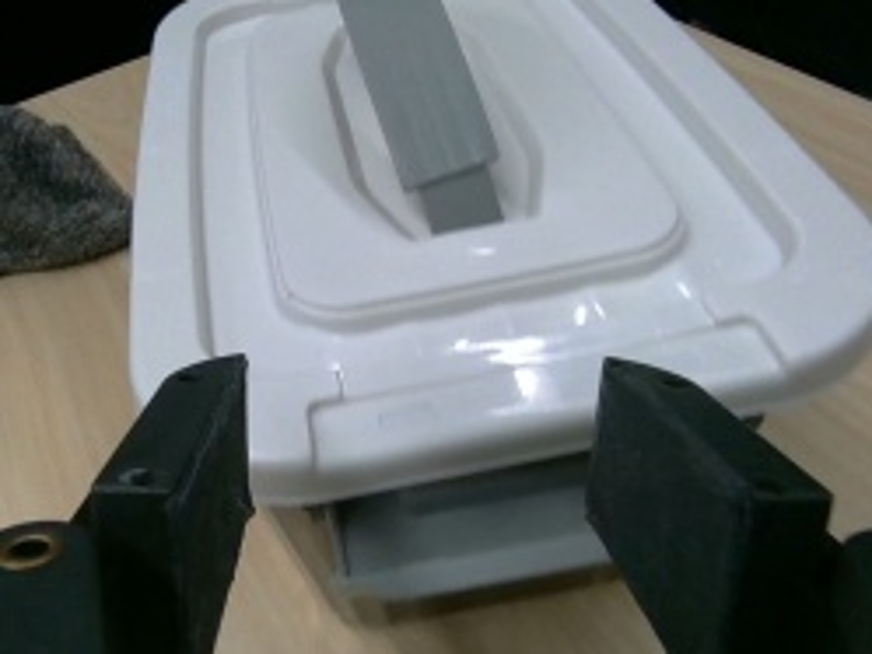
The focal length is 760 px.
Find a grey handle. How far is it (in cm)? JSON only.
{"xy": [418, 85], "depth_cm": 19.5}
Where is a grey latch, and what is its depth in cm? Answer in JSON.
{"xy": [471, 543], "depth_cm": 16.0}
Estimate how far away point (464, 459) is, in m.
0.150
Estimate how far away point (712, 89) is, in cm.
20.9
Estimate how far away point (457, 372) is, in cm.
16.0
